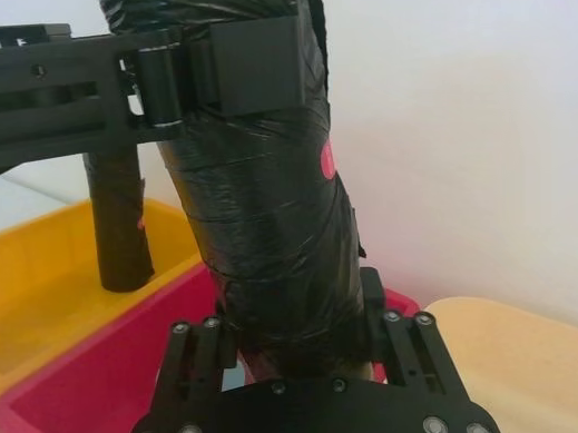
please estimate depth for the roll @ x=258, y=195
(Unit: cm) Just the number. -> 11.5
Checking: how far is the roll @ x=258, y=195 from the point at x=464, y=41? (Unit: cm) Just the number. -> 26.3
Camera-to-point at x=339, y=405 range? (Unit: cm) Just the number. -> 11.1
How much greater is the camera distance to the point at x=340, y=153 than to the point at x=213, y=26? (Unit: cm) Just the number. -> 30.1
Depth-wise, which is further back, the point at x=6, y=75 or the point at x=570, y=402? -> point at x=570, y=402
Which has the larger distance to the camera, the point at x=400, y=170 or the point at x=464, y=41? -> point at x=400, y=170
